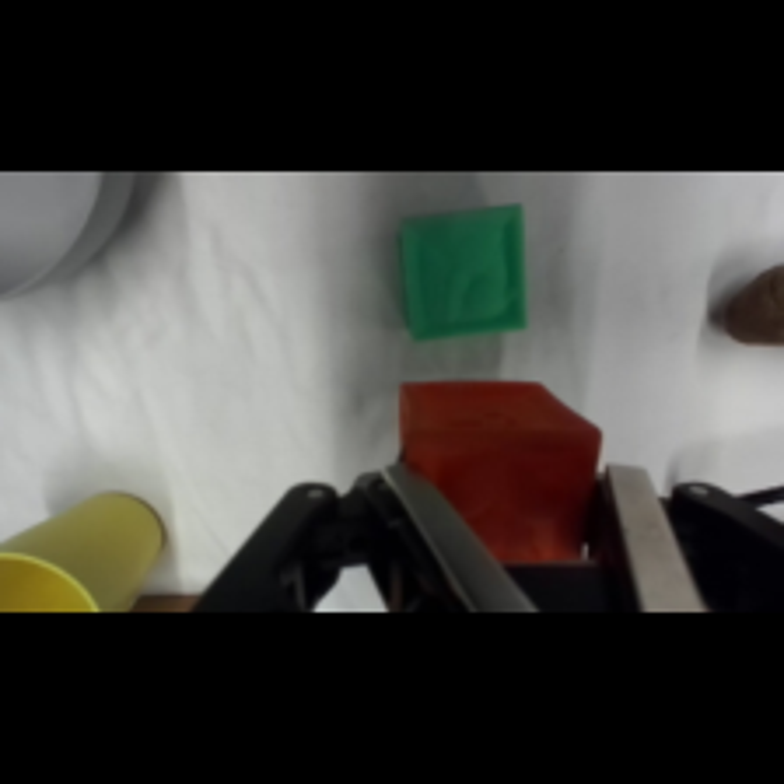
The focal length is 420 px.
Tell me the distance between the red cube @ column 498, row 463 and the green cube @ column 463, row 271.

Approximately 10.6 centimetres.

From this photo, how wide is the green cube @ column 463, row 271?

Approximately 5.5 centimetres.

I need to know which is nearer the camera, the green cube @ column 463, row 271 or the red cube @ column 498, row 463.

The red cube.

